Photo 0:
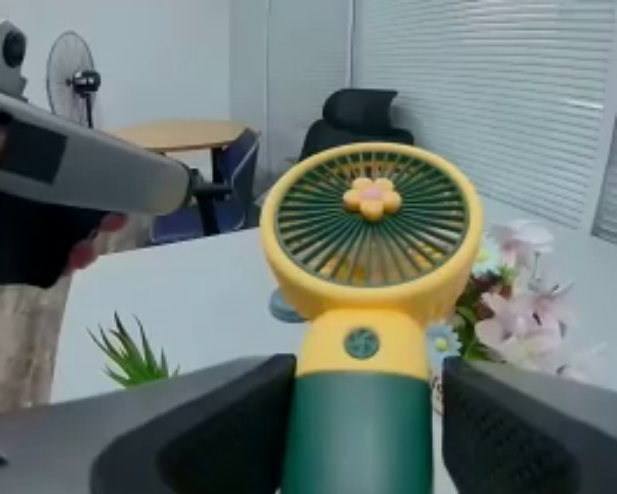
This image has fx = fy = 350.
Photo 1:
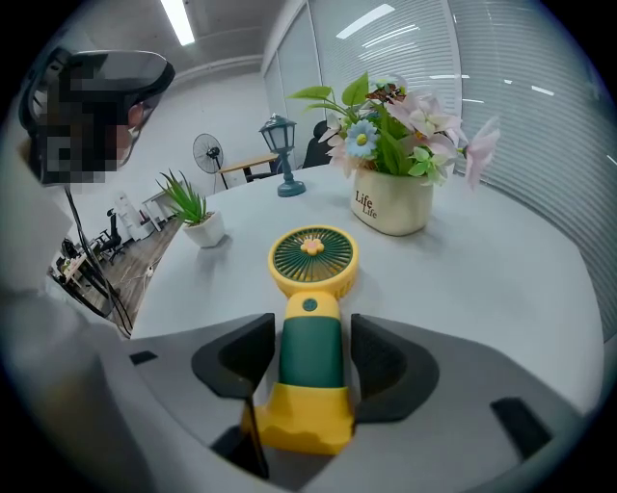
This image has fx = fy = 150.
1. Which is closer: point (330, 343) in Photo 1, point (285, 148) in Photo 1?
point (330, 343) in Photo 1
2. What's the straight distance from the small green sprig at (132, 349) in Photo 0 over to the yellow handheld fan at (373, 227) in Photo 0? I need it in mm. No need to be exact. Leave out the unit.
250
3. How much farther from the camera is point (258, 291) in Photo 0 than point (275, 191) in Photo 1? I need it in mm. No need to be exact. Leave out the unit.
160
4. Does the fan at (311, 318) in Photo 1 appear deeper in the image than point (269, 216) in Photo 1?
no
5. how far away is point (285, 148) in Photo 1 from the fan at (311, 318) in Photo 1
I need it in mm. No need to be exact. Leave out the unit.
331
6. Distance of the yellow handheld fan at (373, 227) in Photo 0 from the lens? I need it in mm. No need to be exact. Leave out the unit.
120
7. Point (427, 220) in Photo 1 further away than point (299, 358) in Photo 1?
yes
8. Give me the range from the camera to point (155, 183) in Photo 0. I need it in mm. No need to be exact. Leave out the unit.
142
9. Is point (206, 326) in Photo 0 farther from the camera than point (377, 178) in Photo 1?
yes
